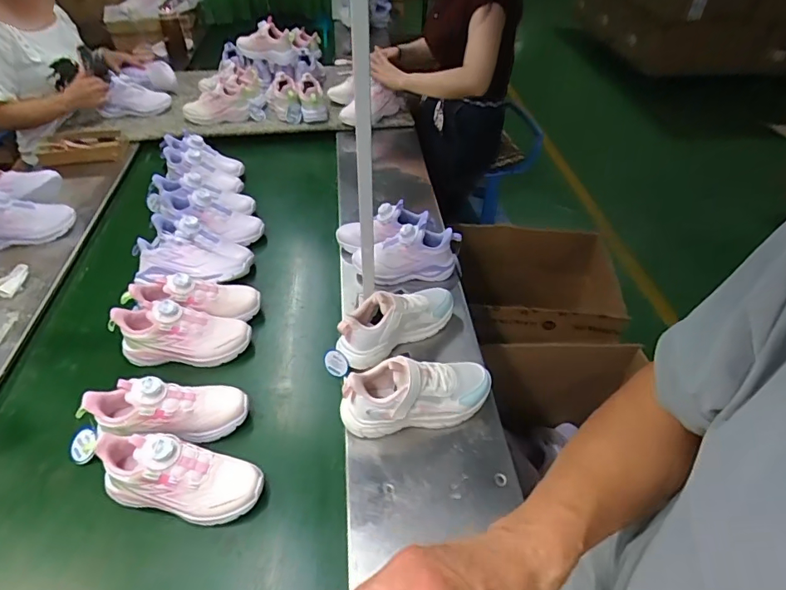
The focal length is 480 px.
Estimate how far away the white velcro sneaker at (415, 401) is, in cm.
71.5
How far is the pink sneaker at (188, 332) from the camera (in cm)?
82.5
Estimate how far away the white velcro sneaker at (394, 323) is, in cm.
82.4
